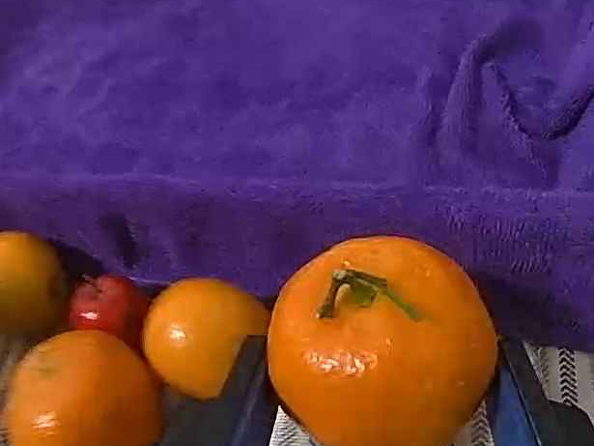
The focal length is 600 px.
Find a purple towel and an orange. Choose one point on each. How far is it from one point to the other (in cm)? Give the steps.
Purple towel: pixel (228, 97), depth ~ 23.3 cm
Orange: pixel (383, 349), depth ~ 9.7 cm
Gap in the image plane ~ 9.2 cm
Depth gap = 23.3 - 9.7 = 13.6 cm
Straight-line distance = sqrt(gap in the image plane**2 + depth gap**2) = sqrt(9.2**2 + 13.6**2) = 16.4 cm
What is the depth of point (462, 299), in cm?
10.7
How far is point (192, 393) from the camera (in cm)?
13.7
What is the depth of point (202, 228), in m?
0.155
